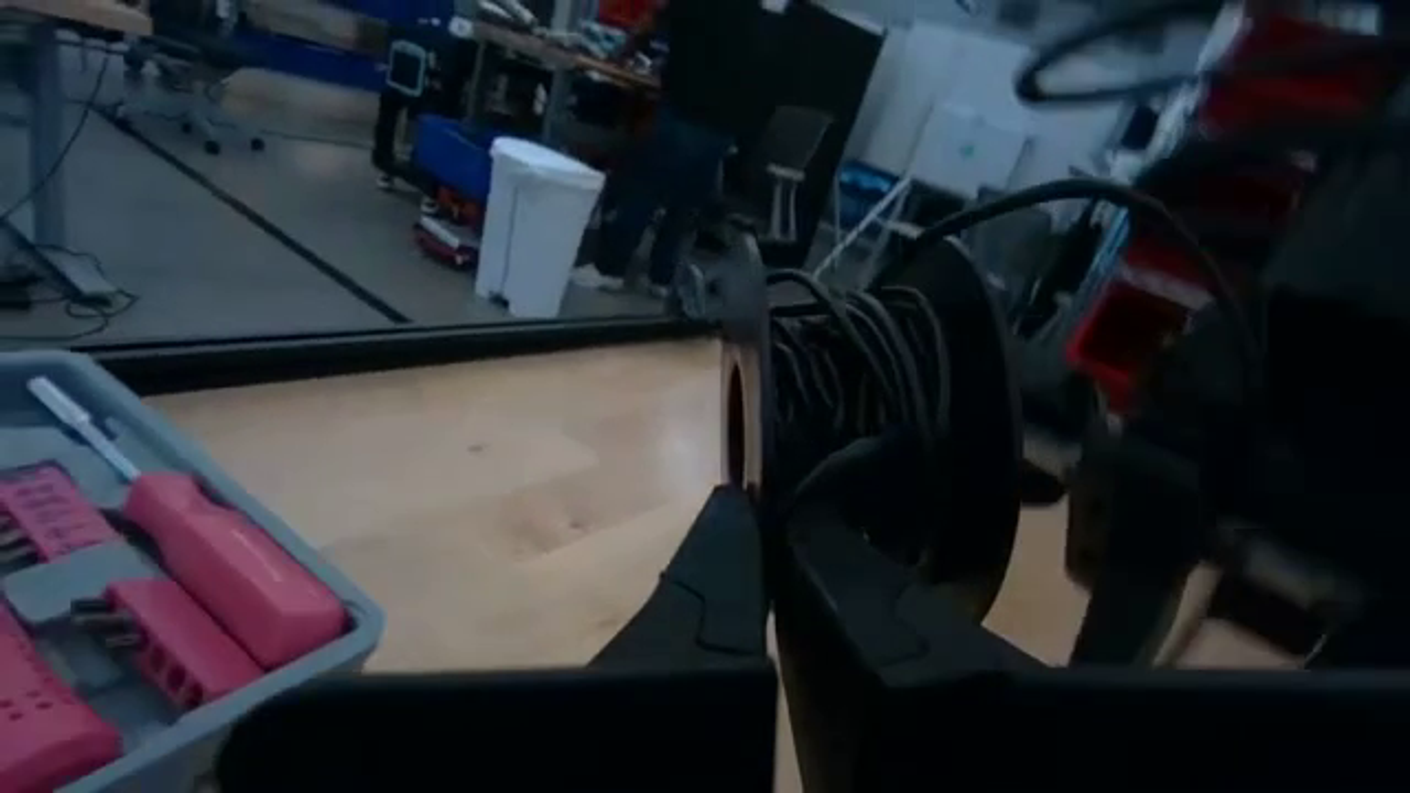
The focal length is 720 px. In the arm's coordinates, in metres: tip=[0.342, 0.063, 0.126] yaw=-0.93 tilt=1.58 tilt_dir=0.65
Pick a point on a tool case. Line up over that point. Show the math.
Tool case: at (91, 708)
Going straight down, the gripper lands at: (775, 526)
Gap right in the picture ~ -0.125 m
Gap up in the picture ~ 0.040 m (measured in the arm's xy plane; from this camera angle, the point appears below the landing spot)
Picture right, in the arm's axes = (cos(yaw), sin(yaw)) = (cos(-0.93), sin(-0.93)) = (0.598, -0.802)
Picture up, in the arm's axes = (-sin(yaw), cos(yaw)) = (0.802, 0.598)
Move = gap right * picture right + gap up * picture up = -0.125 * (0.598, -0.802) + 0.040 * (0.802, 0.598) = (-0.043, 0.124) m
New position = tip + move = (0.342, 0.063) + (-0.043, 0.124) = (0.299, 0.187) m
Distance to move = sqrt((-0.043)**2 + 0.124**2) = 0.131 m
Lined up before moving (within 0.02 m)? 0.131 >= 0.02, so no
